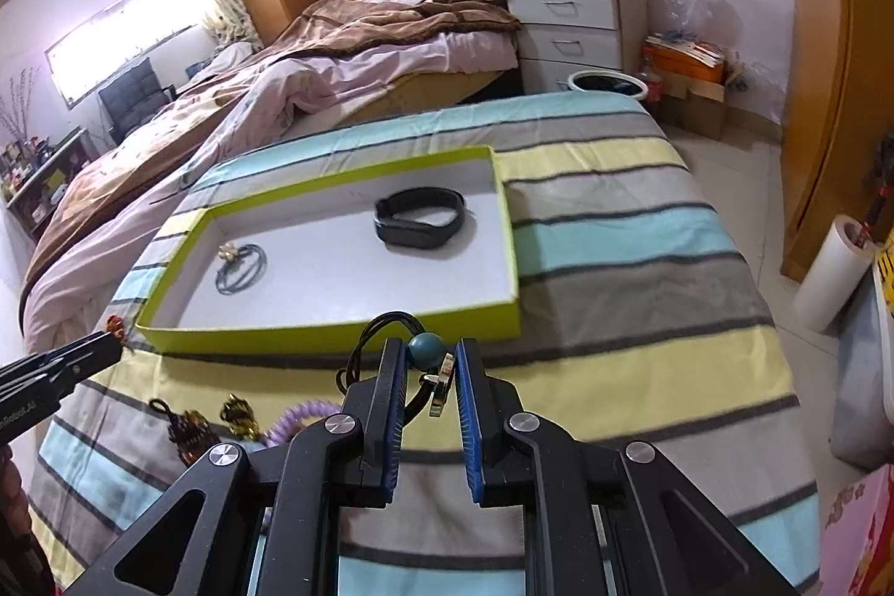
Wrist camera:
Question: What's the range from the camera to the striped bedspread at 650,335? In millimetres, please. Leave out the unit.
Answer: 172

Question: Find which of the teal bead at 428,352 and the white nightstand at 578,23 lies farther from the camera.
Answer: white nightstand

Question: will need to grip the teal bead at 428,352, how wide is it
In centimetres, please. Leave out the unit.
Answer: 1.3

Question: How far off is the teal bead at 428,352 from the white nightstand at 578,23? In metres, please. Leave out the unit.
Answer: 1.230

